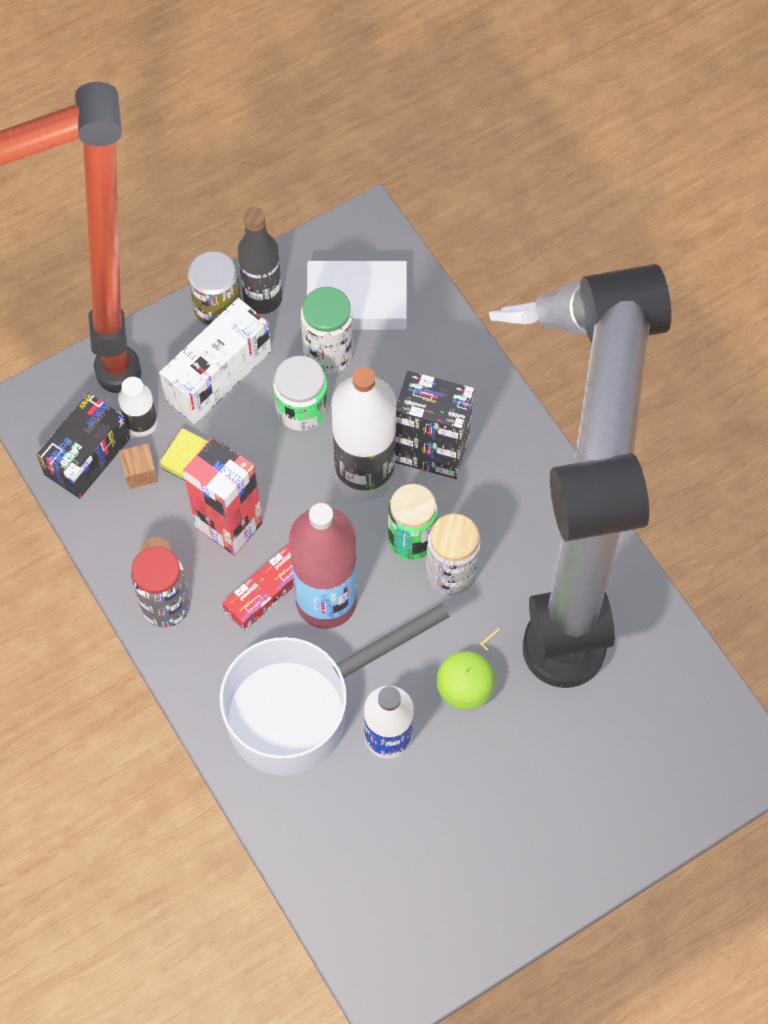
Question: Tell me which of the spot at (614, 136) and the bottle at (324, 566) sits nearer to the lens. Format: JSON
Answer: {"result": "bottle at (324, 566)"}

Question: Please tell me the depth of the box at (223, 495) as seen from the camera. [centimeters] Format: JSON
Answer: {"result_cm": 254}

Question: Which is farther away in this picture, the spot at (374, 749) or the spot at (751, 887)? Format: JSON
Answer: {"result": "spot at (751, 887)"}

Question: What's the camera's distance to the spot at (537, 601)? [centimeters] Format: JSON
Answer: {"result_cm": 254}

Question: What's the 3D distance the spot at (751, 887) to the jar at (300, 393)? [centimeters] Format: JSON
Answer: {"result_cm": 121}

Question: How far is the jar at (300, 393) from where the picture was taken? [centimeters] Format: JSON
Answer: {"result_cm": 272}

Question: How far is the spot at (230, 385) from where the picture was taken? [centimeters] Format: JSON
Answer: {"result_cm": 282}

